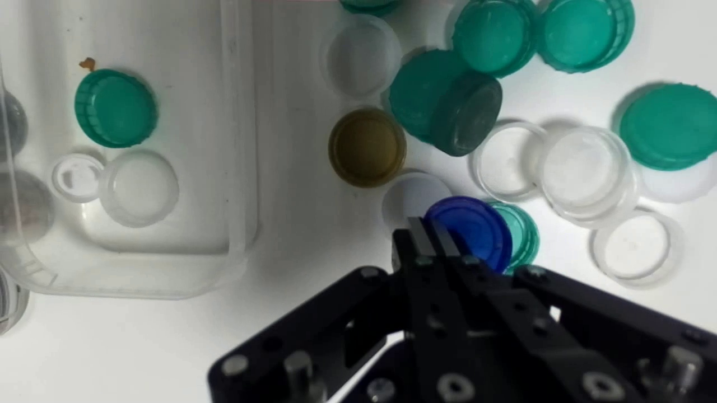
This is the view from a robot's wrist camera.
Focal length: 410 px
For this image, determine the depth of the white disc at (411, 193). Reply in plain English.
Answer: Roughly 21.8 centimetres from the viewpoint.
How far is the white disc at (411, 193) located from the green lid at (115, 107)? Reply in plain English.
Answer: approx 16.3 centimetres
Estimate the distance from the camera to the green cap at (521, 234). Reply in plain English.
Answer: 21.3 centimetres or so.
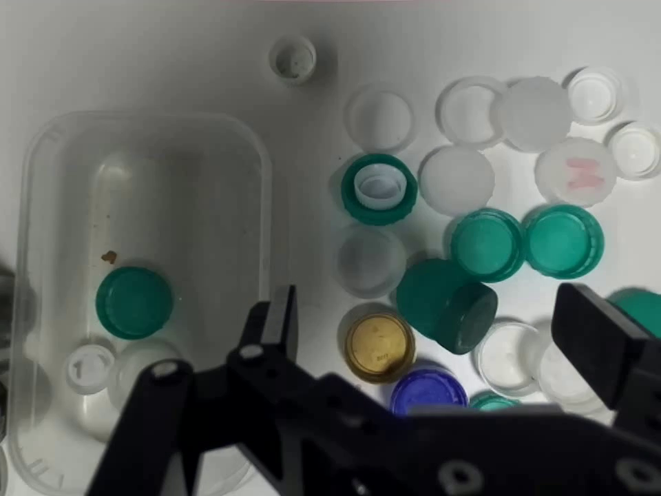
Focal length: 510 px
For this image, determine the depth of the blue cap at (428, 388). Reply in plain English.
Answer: Roughly 26.6 centimetres from the viewpoint.
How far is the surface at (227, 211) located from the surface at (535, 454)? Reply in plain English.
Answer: approx 22.2 centimetres
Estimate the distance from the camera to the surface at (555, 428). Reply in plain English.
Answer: 9.6 centimetres or so.
